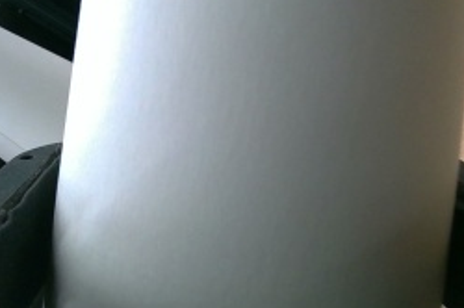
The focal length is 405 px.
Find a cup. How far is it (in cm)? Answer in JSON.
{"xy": [266, 100], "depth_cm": 5.5}
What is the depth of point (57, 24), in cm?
181.3
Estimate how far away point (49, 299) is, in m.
0.07
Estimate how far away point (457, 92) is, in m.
0.06
